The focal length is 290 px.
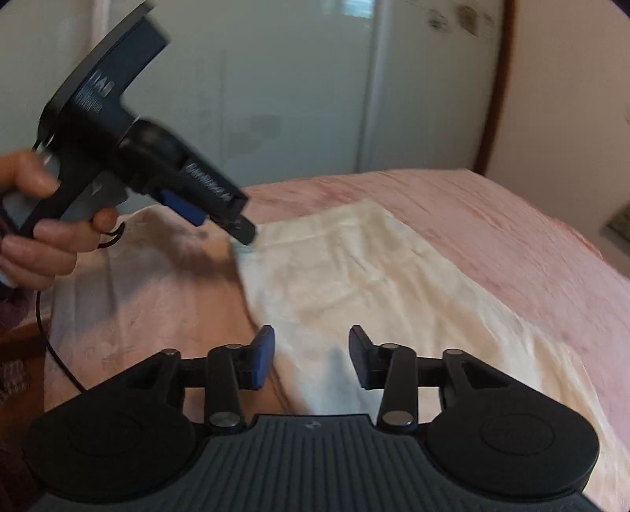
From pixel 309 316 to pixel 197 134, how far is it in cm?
68.4

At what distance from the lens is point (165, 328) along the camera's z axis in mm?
189

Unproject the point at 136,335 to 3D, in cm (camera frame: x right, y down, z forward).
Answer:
(-12.7, 5.0, 17.9)

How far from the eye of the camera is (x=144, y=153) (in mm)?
139

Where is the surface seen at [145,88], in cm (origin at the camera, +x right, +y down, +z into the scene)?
(-40.9, -42.9, 53.3)

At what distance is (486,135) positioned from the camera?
4.103 feet

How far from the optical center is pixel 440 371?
8.8 cm

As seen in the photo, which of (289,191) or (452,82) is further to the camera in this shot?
(452,82)

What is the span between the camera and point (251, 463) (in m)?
0.045

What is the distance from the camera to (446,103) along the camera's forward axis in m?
1.048

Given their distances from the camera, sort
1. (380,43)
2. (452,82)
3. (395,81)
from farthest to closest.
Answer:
1. (452,82)
2. (395,81)
3. (380,43)

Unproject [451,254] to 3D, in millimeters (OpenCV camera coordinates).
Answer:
(153, -13, 304)

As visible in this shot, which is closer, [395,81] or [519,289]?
[519,289]

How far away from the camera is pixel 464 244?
0.327m

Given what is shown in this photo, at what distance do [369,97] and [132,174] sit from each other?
89.3cm

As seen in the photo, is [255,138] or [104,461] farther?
[255,138]

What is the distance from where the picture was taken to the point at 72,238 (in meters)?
0.146

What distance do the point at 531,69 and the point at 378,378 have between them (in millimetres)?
1673

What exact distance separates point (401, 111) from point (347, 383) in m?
1.078

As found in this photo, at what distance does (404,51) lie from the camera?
0.809m

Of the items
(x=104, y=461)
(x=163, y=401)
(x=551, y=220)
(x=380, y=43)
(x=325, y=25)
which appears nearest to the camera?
(x=104, y=461)

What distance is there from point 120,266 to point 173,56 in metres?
0.603

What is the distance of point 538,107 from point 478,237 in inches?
51.08
